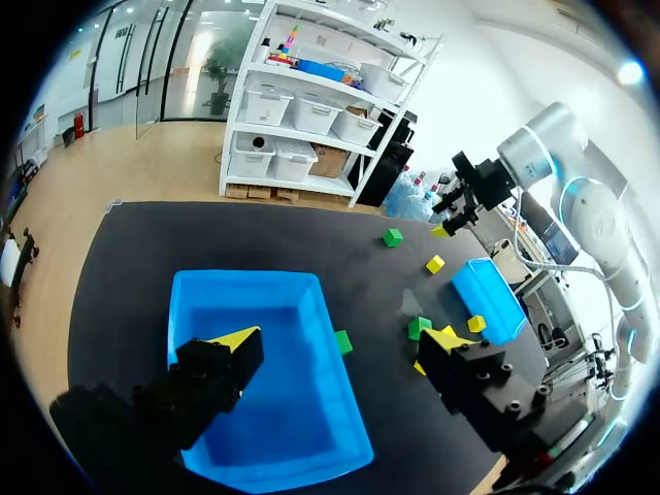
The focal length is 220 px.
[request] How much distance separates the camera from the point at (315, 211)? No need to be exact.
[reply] About 0.46 m.
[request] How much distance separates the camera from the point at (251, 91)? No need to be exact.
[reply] About 0.94 m.
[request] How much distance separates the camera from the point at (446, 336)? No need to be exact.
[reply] About 0.09 m.
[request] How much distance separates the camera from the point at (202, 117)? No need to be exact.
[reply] About 2.00 m.
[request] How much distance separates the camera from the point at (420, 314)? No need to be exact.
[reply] About 0.39 m.
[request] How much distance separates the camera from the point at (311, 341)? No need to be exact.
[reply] About 0.25 m.
